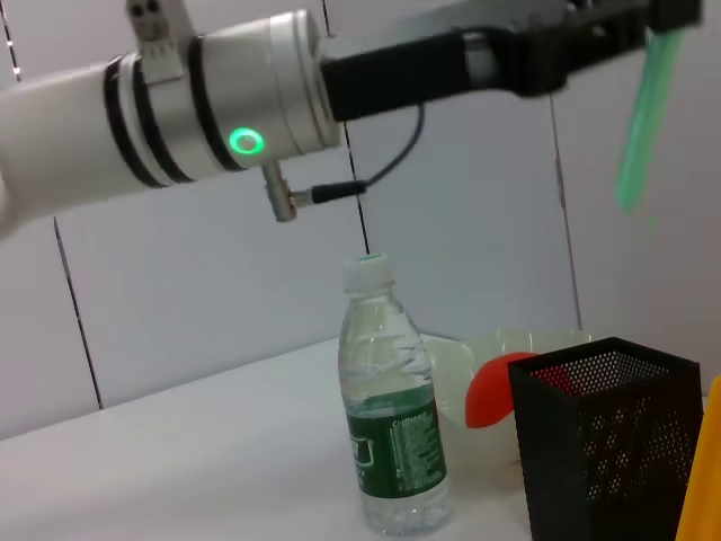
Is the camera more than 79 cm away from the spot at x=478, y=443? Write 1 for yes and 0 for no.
0
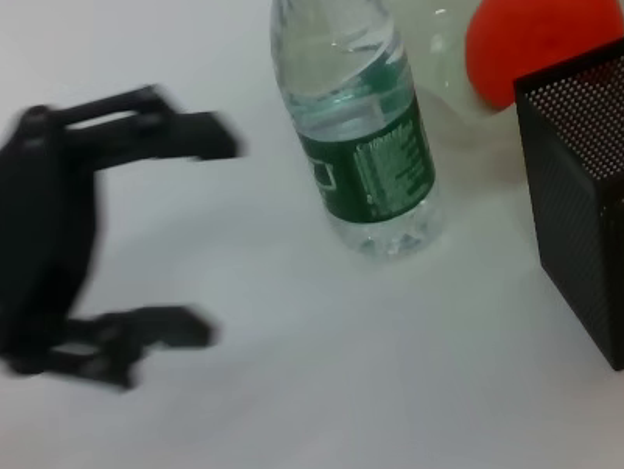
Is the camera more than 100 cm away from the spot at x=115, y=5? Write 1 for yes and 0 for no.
0
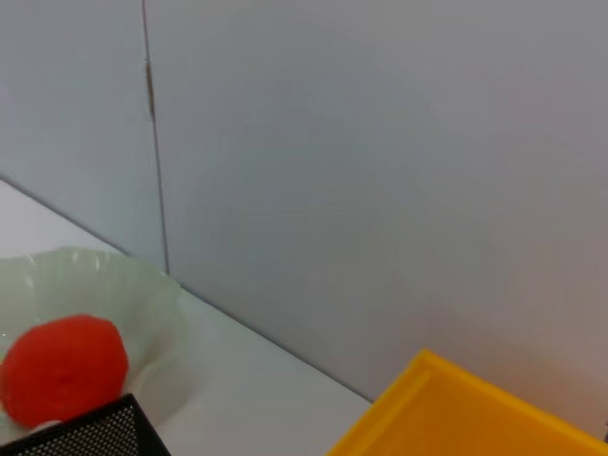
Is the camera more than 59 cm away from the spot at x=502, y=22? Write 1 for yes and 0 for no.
0
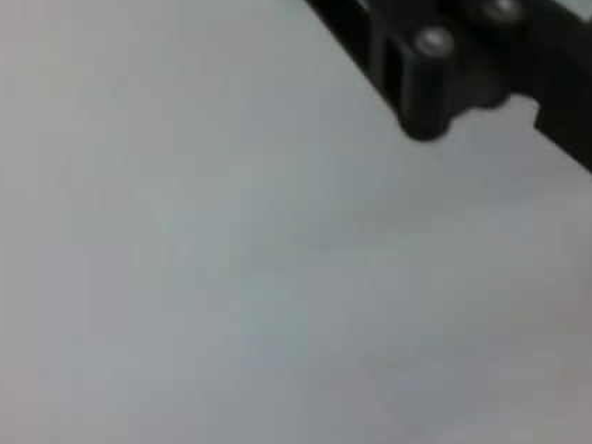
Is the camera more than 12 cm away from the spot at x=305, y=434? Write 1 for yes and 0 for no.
1
